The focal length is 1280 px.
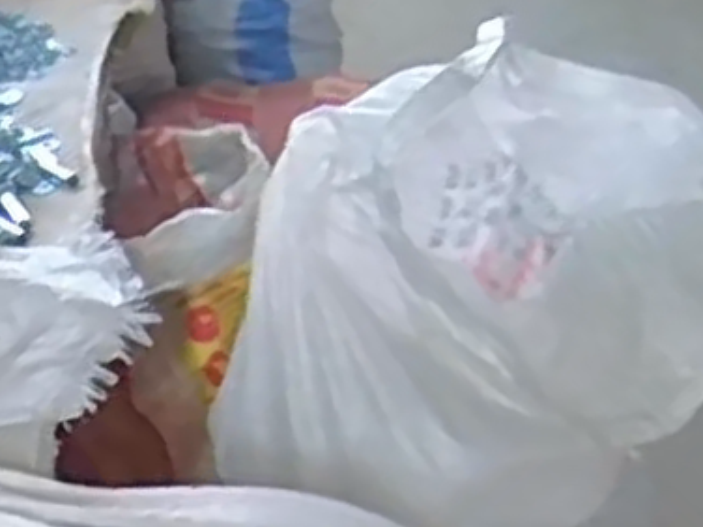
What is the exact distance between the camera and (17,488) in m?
0.649

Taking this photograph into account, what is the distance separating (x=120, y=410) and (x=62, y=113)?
10.12 inches

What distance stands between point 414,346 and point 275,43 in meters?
0.856

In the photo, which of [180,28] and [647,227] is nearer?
[647,227]

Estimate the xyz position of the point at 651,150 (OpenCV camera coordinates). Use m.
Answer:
(0.219, -0.083, 0.926)

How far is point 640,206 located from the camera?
3.102 feet

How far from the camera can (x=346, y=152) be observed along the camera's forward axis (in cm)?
84.6

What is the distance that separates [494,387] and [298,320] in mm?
142

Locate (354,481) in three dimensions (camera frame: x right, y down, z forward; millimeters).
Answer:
(2, 146, 862)

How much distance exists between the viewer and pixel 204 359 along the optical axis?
1088 mm

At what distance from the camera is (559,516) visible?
0.857 m

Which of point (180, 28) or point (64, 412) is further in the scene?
point (180, 28)

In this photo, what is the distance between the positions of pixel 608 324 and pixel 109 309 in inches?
14.03

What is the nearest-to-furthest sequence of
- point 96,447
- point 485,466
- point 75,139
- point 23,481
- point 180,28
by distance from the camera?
point 23,481
point 485,466
point 75,139
point 96,447
point 180,28

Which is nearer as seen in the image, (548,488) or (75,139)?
(548,488)

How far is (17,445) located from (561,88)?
1.522 ft

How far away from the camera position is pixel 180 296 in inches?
41.95

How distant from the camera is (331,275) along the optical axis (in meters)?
0.879

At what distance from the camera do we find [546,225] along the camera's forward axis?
3.145 feet

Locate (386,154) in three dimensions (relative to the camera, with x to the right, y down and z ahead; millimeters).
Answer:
(21, -66, 775)

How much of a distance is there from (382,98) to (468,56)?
0.063 m

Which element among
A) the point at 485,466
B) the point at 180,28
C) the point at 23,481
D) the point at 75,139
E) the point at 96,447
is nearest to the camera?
the point at 23,481

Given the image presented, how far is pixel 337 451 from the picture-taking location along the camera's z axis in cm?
86.4
